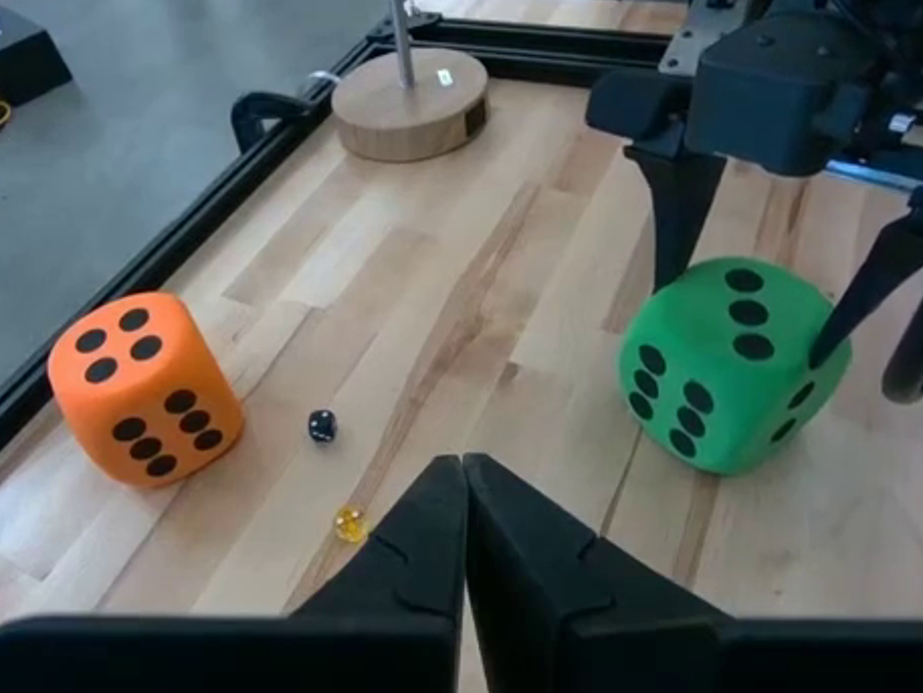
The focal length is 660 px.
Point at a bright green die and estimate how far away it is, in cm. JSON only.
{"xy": [724, 386], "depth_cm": 28.8}
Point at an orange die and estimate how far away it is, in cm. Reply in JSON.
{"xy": [148, 405], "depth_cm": 33.4}
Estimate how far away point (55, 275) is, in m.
2.022
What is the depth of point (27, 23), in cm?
282.1
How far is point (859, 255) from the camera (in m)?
0.420
